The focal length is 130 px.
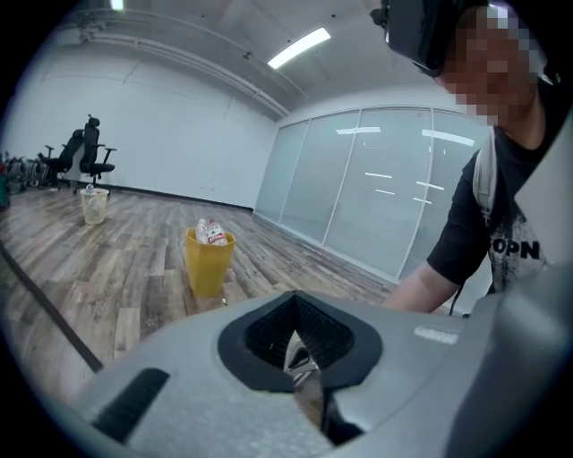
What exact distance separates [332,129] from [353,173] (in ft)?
3.258

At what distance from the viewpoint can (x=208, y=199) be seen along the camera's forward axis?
109.54 inches

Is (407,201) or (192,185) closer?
(407,201)

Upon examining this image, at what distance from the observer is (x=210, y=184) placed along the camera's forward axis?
8.955ft

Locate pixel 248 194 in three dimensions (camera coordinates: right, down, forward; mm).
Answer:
(-1126, -860, 3373)

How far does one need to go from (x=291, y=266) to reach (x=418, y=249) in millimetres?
1445

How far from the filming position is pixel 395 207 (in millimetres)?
1407

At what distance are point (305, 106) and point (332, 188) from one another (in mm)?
2263

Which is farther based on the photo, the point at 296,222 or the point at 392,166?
the point at 296,222

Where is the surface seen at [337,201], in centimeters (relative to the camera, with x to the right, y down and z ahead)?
(66.8, -38.7, 194.7)

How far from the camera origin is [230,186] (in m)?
3.027

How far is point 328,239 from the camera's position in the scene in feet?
6.596

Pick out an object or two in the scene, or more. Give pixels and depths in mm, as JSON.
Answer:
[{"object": "bin", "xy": [207, 259], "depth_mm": 482}]

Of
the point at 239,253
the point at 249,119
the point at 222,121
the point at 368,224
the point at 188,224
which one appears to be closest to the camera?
the point at 239,253

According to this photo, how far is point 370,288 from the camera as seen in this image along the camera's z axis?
1111 millimetres

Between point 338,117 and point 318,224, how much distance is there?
195.7cm

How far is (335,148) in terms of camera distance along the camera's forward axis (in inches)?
78.57

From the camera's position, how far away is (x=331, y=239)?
1968mm
